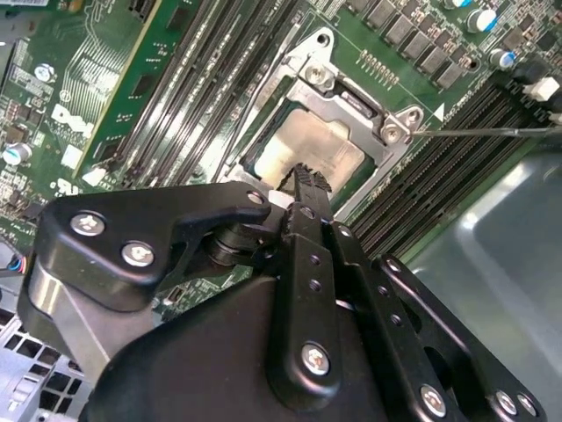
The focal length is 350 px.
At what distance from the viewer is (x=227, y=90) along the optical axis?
158mm

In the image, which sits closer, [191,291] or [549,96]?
[549,96]

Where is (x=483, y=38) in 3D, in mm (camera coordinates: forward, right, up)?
(149, 88, 74)

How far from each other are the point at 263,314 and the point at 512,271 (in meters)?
0.14

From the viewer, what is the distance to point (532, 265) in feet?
0.49

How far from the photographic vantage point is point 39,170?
17.8 cm

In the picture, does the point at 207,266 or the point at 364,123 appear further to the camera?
the point at 364,123

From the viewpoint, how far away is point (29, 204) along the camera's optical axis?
0.19m

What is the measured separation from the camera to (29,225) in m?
0.19

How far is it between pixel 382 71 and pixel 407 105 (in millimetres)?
21

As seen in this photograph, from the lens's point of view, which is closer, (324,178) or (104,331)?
(104,331)

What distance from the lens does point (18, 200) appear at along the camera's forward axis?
18.6 cm

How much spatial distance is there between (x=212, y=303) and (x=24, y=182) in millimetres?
165

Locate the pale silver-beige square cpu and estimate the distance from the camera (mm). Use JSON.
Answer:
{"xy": [312, 148], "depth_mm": 166}

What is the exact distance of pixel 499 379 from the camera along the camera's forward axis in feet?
0.28

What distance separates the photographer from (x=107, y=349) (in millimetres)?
60

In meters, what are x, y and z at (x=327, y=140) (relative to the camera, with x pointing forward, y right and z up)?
(0.164, 0.022, 0.032)
